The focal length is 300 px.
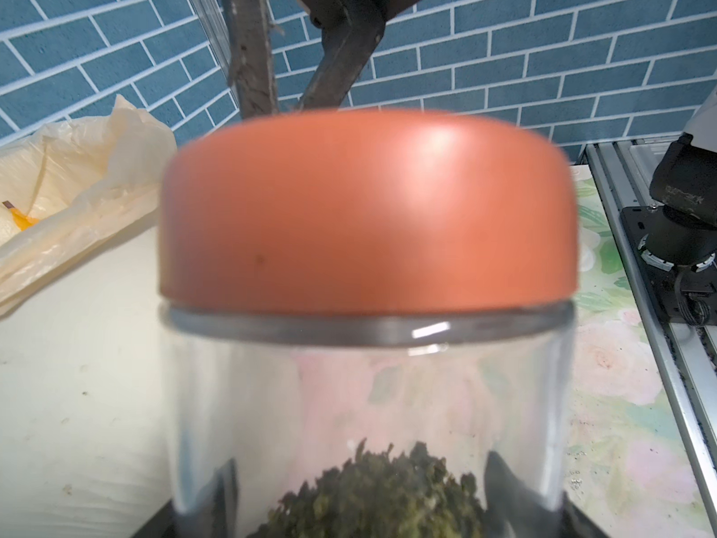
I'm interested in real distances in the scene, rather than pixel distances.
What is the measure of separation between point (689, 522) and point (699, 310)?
0.207m

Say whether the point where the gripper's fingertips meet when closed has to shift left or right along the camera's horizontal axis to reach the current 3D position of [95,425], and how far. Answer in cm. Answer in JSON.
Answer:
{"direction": "left", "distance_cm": 10.6}

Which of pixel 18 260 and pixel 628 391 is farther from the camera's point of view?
pixel 628 391

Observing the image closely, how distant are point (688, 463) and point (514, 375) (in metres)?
0.347

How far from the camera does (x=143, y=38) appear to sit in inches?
21.23

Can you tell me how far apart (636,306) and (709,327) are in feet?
0.204

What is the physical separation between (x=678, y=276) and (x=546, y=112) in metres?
0.392

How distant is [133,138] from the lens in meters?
0.189

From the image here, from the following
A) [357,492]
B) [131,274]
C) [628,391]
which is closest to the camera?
[357,492]

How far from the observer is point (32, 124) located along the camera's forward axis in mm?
412

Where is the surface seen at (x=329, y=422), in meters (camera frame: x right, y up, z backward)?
(-0.005, -0.026, -0.054)

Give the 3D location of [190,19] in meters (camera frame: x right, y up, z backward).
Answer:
(-0.325, 0.449, -0.623)

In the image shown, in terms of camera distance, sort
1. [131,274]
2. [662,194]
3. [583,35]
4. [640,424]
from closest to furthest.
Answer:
[131,274]
[640,424]
[662,194]
[583,35]

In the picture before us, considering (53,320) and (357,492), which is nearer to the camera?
(357,492)

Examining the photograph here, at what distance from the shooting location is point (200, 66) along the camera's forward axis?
2.122ft

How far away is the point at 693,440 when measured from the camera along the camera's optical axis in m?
0.256

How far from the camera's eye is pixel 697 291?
0.333 meters

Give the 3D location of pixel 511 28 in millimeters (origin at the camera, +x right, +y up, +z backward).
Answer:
(262, 382, -532)

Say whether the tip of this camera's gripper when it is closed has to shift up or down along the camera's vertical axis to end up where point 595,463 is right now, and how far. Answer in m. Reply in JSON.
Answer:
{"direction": "down", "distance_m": 0.112}

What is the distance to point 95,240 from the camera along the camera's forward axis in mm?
138

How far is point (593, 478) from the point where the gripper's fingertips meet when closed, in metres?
0.293

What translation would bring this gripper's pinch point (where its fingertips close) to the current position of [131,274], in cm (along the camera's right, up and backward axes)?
(-11.2, 5.3, -5.7)

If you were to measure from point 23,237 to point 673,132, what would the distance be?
2.794 feet

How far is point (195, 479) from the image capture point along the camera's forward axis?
0.056m

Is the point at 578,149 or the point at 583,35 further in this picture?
the point at 578,149

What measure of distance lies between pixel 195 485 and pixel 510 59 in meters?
0.703

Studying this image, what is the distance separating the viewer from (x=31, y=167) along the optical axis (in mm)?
274
